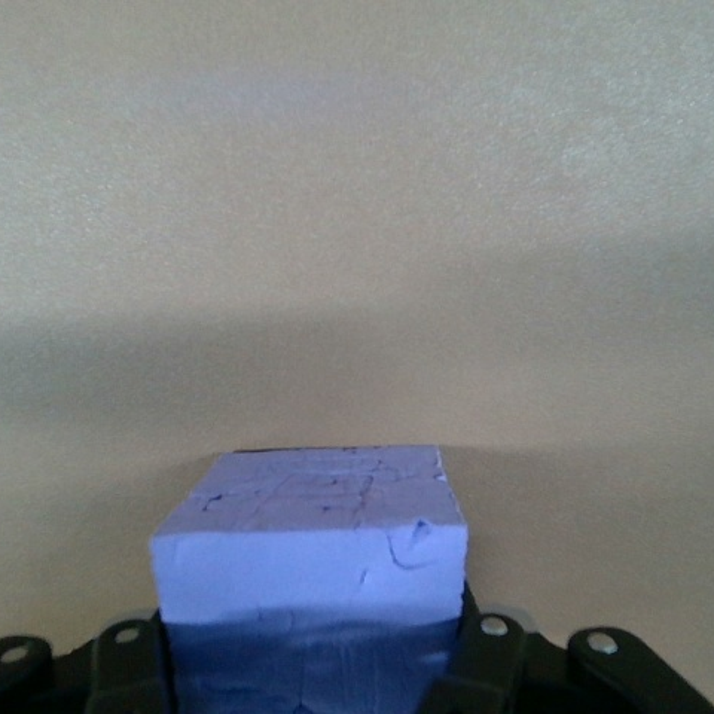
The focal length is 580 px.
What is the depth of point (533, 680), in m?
0.10
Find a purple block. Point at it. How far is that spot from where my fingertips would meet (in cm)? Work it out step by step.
Where the fingertips would meet: pixel (327, 569), depth ≈ 16.4 cm
Purple block: pixel (310, 564), depth ≈ 10.8 cm
Ahead = object depth - fingertip depth = 10.8 - 16.4 = -5.6 cm
Right of the fingertips ≈ 0.0 cm
Down from the fingertips ≈ -2.1 cm
Straight-line distance = √(ahead² + right² + down²) = √((-5.6)² + 0.0² + (-2.1)²) = 6.0 cm
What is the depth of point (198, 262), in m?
0.16
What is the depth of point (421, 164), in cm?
15.2
